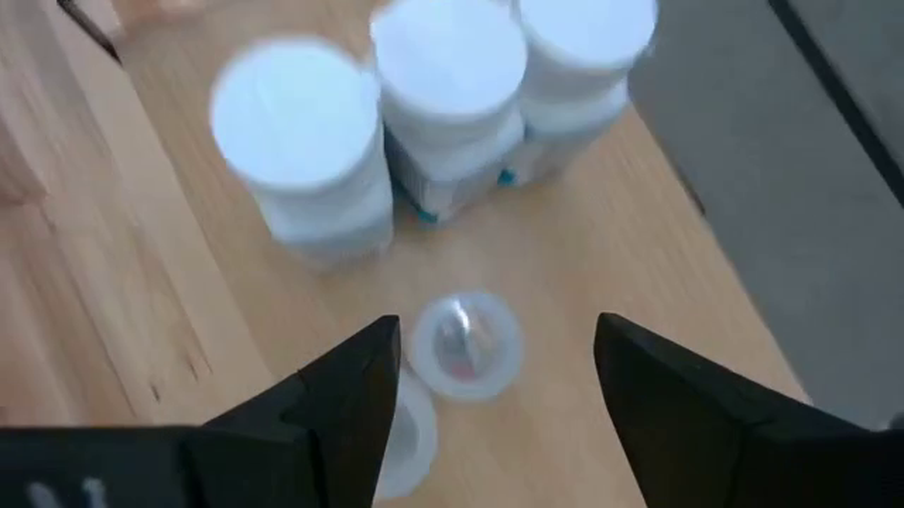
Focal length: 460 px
sideways alignment to the small bottle at [588, 35] = Right: 2.5cm.
required lateral move for the white bottle at [297, 126] = Left.
range to the white bottle at [297, 126] = 10.8cm.
approach-axis distance from the jaw tips to the small bottle at [588, 35] = 4.0cm.
